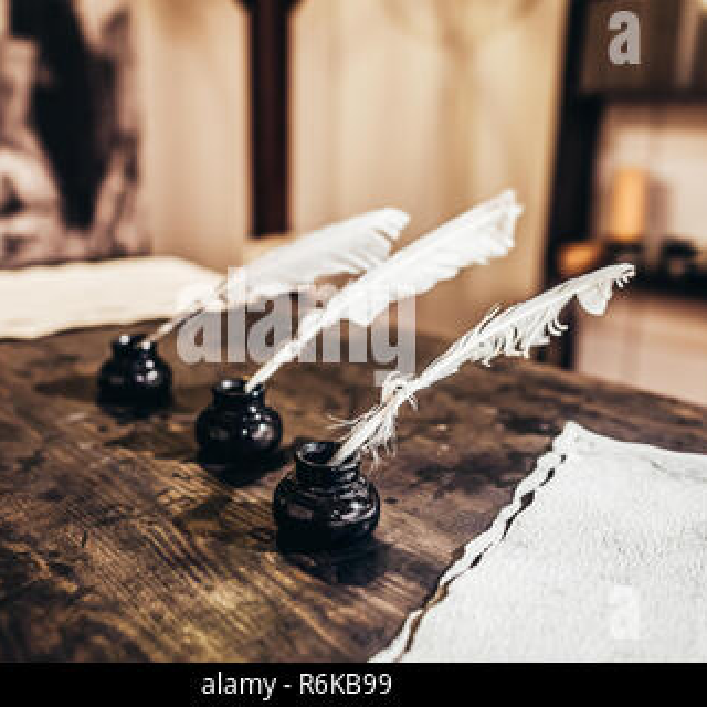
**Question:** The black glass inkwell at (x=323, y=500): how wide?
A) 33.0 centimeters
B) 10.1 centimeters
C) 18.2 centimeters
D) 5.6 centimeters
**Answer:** D

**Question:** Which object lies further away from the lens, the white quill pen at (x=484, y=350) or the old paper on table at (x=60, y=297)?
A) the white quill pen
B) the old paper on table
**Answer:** B

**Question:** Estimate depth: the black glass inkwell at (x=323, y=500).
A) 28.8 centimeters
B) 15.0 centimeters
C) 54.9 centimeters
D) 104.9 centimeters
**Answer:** C

